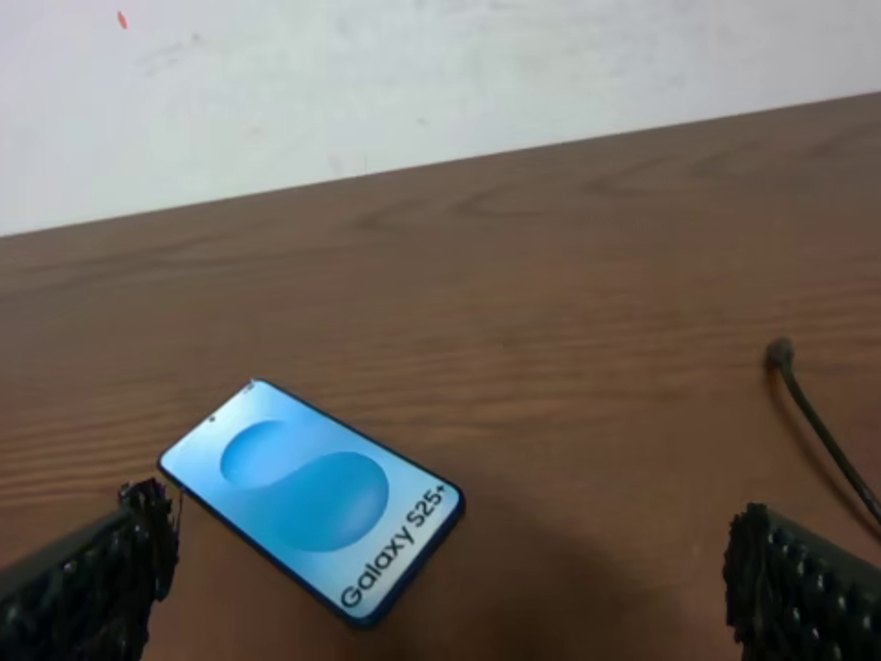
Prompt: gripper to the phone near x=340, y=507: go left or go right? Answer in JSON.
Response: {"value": "left"}

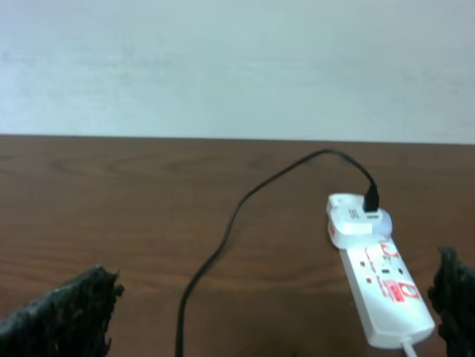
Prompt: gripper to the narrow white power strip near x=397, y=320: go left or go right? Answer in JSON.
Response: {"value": "right"}

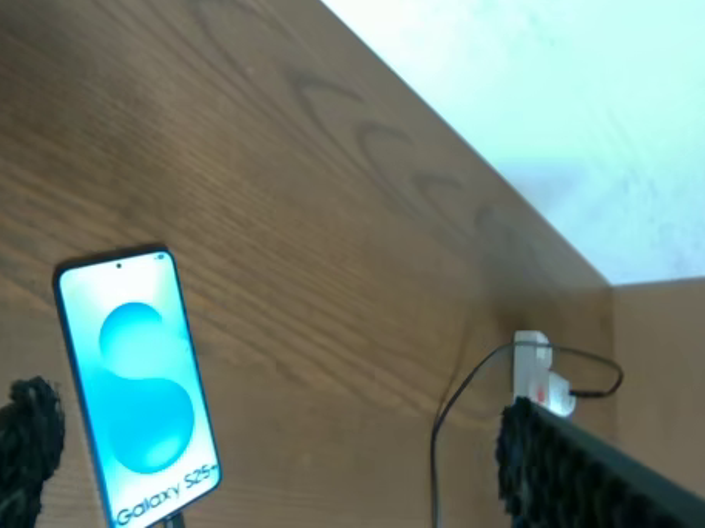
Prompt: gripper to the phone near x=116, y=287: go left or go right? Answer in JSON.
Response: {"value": "left"}

